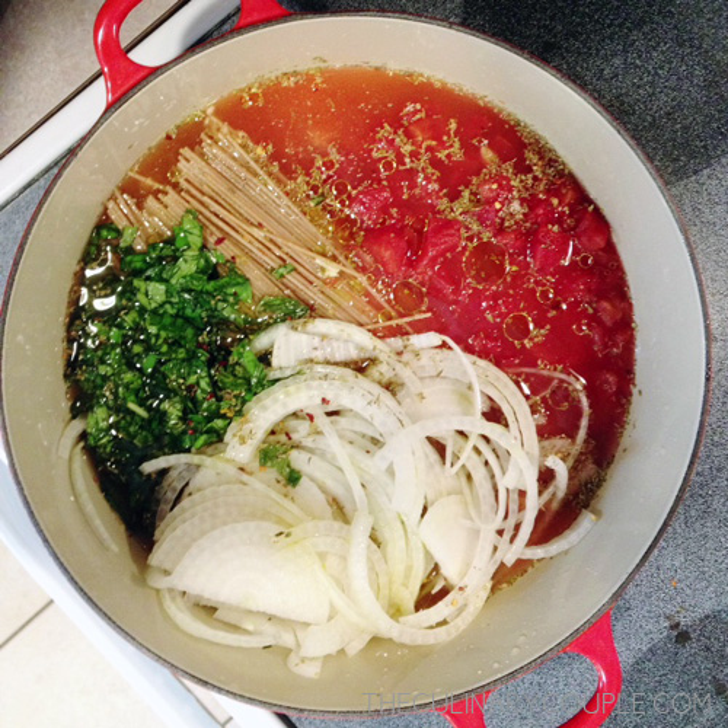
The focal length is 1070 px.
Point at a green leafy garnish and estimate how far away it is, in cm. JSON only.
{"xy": [160, 354], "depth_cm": 38.3}
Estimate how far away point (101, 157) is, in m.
0.373
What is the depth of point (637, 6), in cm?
39.7
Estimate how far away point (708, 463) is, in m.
0.399
